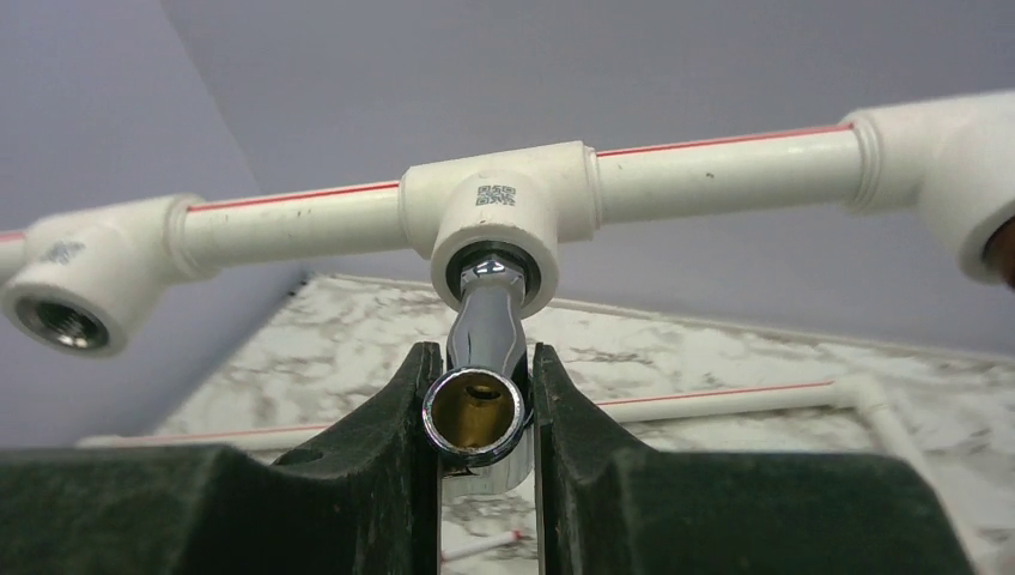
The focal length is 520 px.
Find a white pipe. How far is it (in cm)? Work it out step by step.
Position in the image: (788, 168)
Edge pixels: (599, 189), (860, 161)
Span in the image = sqrt((860 - 599)^2 + (189 - 161)^2) = 262 px
Physical span ≈ 8.0 cm
Depth = focal length * physical span / span in the image = 520 * 8.0 / 262 = 15.9 cm
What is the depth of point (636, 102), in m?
0.520
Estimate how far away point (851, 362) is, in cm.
56.6
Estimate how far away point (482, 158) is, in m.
0.168
